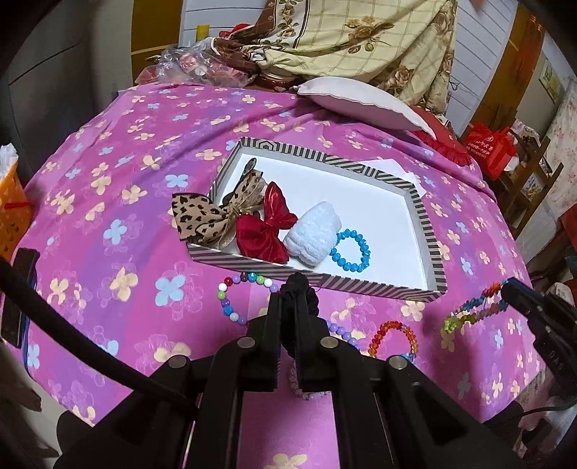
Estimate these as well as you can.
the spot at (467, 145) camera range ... 0.967 m
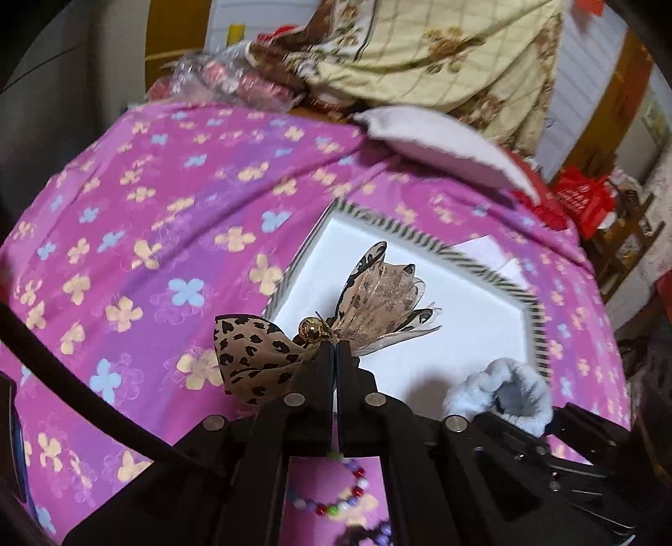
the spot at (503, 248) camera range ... 0.419 m
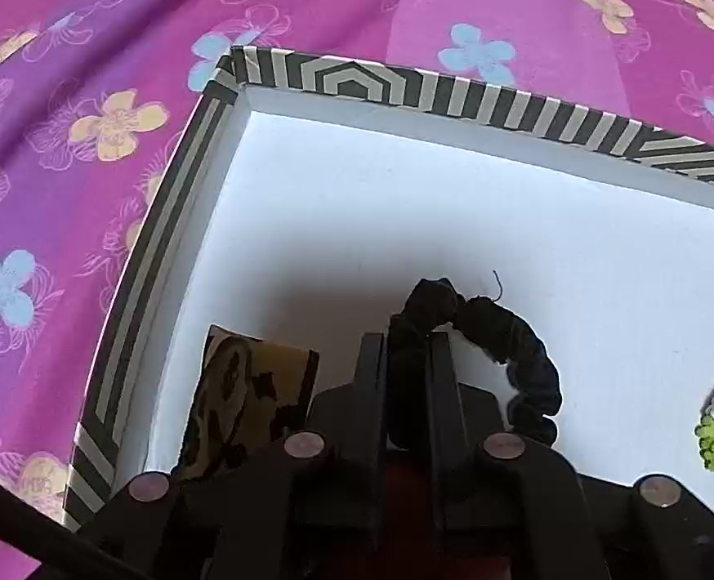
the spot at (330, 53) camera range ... 0.195 m
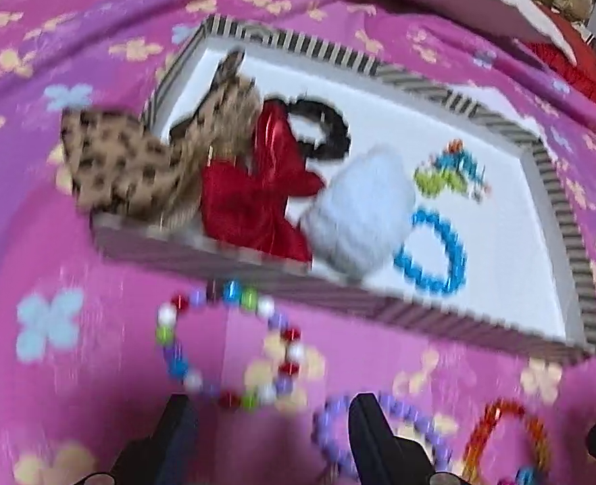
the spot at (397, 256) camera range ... 0.250 m
